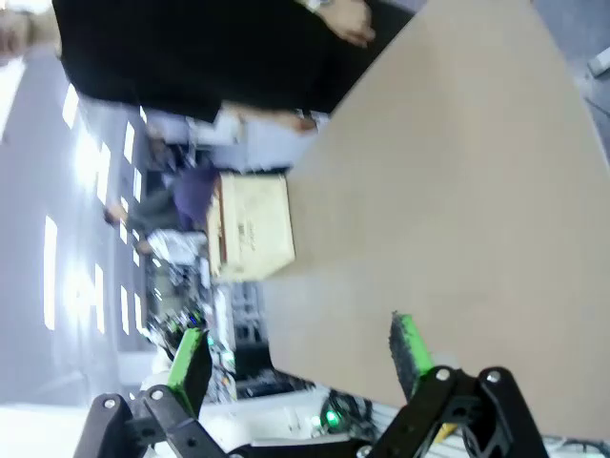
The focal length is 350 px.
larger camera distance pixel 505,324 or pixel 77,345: pixel 77,345
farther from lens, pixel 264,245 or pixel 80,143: pixel 80,143
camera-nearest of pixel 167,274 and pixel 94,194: pixel 94,194
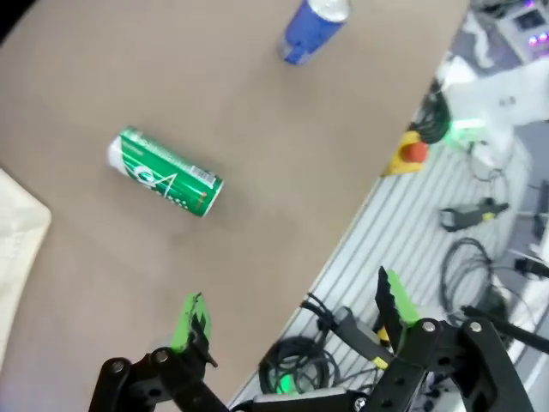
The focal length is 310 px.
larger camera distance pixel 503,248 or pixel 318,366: pixel 503,248
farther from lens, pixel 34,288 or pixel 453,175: pixel 453,175
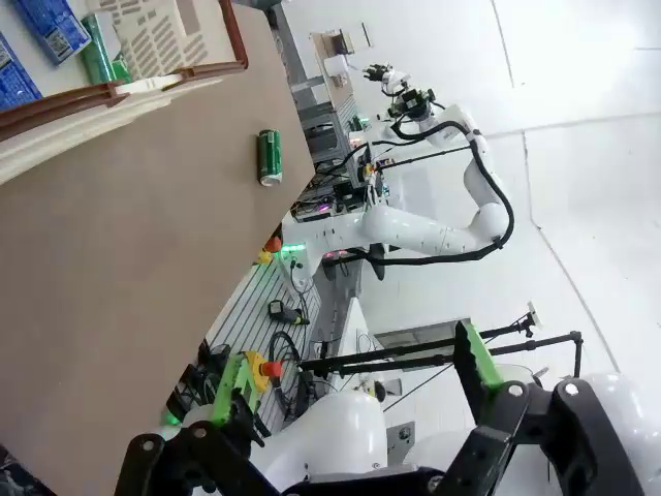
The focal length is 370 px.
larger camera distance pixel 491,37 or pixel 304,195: pixel 491,37
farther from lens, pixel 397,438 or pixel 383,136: pixel 383,136
